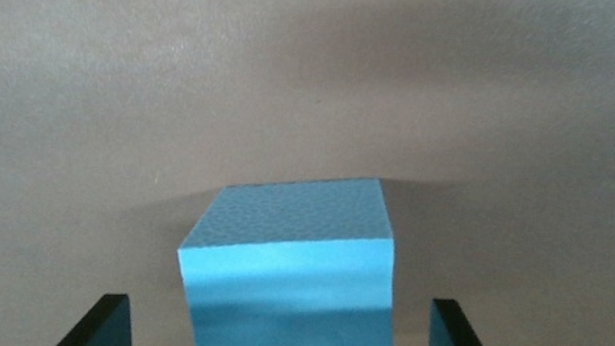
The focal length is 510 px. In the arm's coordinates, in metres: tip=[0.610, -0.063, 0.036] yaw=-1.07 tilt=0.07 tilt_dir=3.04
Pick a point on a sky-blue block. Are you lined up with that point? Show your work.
Sky-blue block: at (287, 262)
Where the gripper would land: (280, 328)
Gap right in the image: about 0.006 m
Gap up in the image: about 0.034 m
Image right, in the arm's axes = (cos(yaw), sin(yaw)) = (cos(-1.07), sin(-1.07)) = (0.480, -0.877)
Image up, in the arm's axes = (-sin(yaw), cos(yaw)) = (0.877, 0.480)
Move = gap right * image right + gap up * image up = 0.006 * (0.480, -0.877) + 0.034 * (0.877, 0.480) = (0.033, 0.011) m
New position = tip + move = (0.610, -0.063) + (0.033, 0.011) = (0.643, -0.052) m
Length of the move = sqrt(0.033^2 + 0.011^2) = 0.035 m
Lined up (within 0.02 m)? 0.035 >= 0.02, so no
